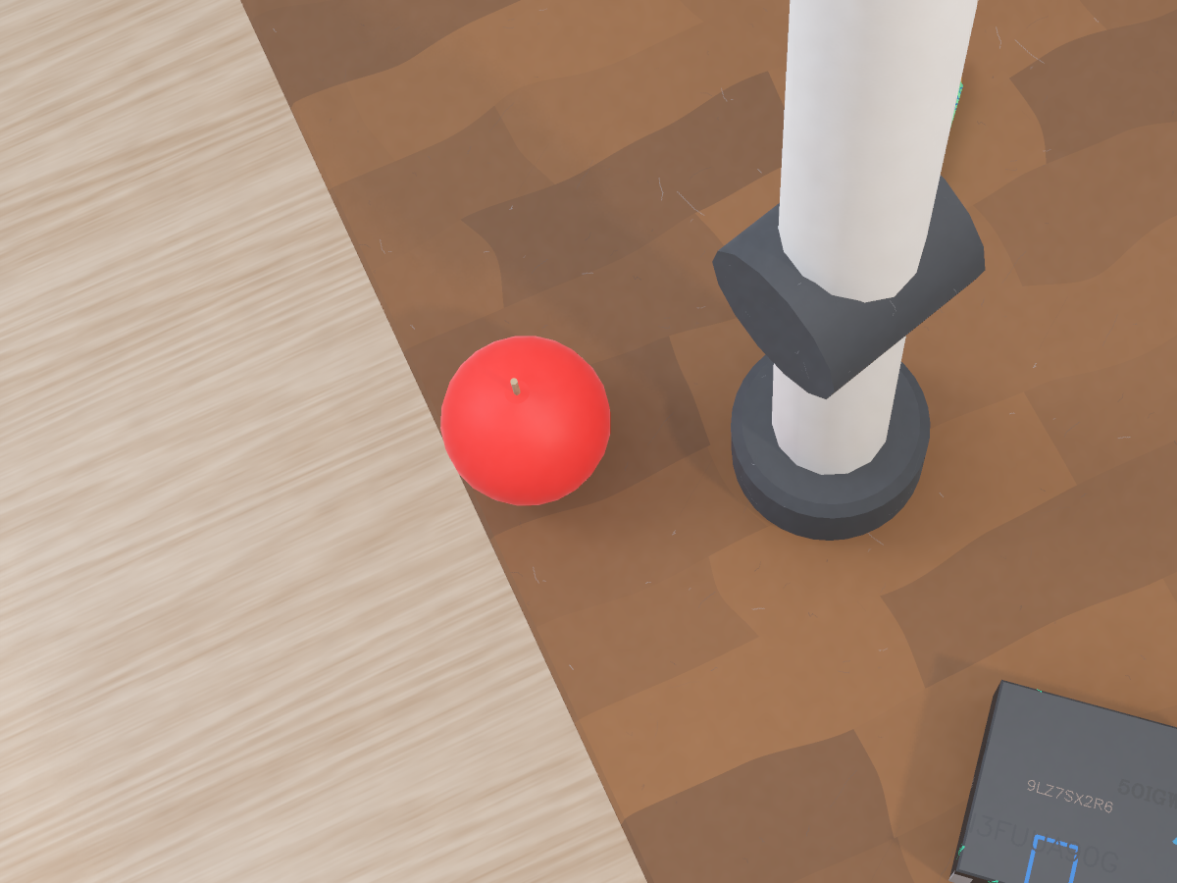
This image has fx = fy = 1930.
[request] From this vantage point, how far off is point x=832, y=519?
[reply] 697 millimetres
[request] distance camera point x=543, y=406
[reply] 691 millimetres
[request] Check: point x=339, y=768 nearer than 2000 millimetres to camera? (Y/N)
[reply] Y
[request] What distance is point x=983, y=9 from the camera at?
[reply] 799 millimetres
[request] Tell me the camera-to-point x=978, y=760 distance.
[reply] 686 millimetres
